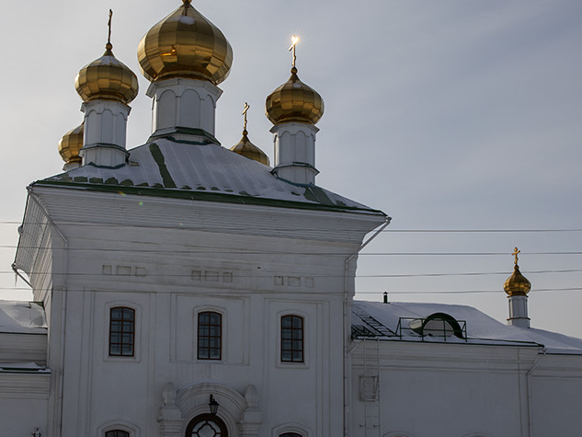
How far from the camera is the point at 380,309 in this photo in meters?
23.6

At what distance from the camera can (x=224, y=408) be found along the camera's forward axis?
18401 millimetres

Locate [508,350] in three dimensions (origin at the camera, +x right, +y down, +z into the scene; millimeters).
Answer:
(5271, 3183, 21564)

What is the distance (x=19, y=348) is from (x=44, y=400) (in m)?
1.34

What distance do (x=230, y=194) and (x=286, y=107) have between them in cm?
393

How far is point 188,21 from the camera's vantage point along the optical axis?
73.6 ft

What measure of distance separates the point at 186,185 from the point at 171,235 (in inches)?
47.3

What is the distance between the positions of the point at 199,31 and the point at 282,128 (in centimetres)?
313

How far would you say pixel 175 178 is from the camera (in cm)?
1983

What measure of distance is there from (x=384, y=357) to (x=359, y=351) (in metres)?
0.71

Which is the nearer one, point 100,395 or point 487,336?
point 100,395

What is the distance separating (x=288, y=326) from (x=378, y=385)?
258cm

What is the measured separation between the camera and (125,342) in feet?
60.5

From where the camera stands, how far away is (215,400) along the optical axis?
18.3 metres

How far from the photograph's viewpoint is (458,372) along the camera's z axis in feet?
69.7

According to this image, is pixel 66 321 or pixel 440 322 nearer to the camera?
pixel 66 321

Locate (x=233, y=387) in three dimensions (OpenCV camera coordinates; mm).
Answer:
(-1191, 3532, 18524)

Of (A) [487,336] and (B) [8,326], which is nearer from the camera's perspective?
(B) [8,326]

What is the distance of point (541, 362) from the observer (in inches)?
882

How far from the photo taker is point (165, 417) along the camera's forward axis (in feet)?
58.4

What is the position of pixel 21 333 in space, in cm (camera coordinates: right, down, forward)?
(-557, 238, 1838)
